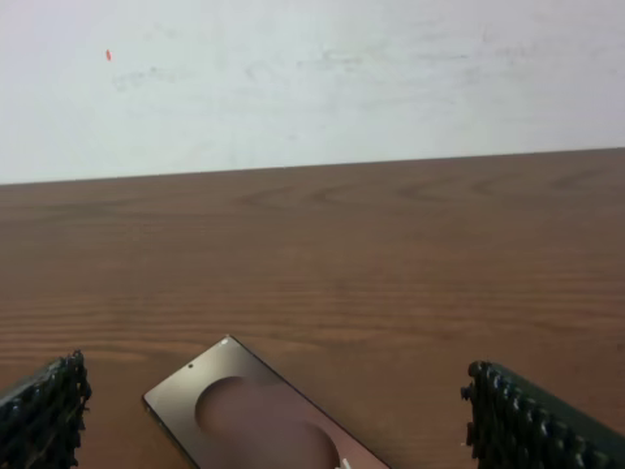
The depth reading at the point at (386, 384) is 290mm.
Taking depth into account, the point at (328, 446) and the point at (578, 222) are 384mm apart.
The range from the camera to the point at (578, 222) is 471mm.
